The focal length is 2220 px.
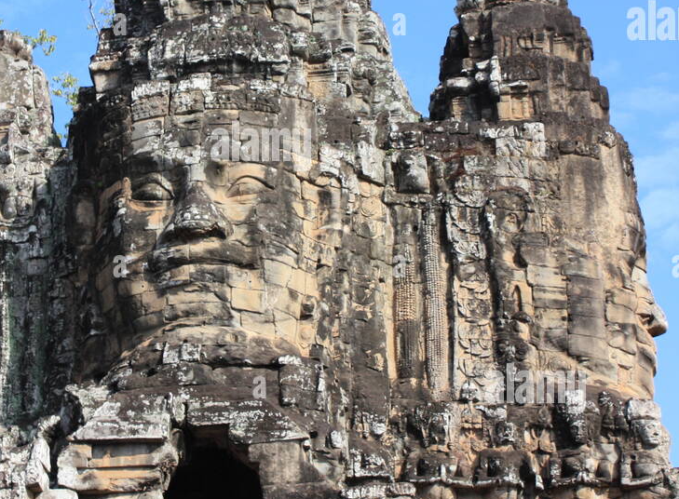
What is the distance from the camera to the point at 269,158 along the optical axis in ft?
87.3

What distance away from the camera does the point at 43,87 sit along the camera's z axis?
1226 inches

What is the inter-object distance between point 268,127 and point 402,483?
463 cm

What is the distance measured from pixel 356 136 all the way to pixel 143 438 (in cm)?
563

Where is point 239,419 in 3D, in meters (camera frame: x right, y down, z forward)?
(-1.10, 1.87, 24.43)

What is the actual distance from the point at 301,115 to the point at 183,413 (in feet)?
14.7

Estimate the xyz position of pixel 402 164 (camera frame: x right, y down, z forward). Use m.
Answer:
(0.81, -1.09, 28.43)

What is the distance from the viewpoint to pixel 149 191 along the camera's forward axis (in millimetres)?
26598

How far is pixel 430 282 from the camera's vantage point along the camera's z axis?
2788 cm

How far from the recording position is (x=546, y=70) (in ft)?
96.6

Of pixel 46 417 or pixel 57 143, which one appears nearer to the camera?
pixel 46 417

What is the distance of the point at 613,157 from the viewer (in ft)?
95.3

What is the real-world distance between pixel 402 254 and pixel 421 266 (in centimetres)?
28

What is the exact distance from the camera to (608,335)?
28083mm

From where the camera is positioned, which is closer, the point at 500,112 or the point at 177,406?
the point at 177,406

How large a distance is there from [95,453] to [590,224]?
25.2 feet

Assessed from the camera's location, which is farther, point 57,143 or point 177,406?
point 57,143

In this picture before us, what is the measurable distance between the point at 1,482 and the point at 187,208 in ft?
13.0

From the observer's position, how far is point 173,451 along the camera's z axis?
80.3 ft

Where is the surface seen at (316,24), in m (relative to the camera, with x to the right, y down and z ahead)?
(-0.31, -3.01, 29.61)

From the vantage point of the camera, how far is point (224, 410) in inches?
966
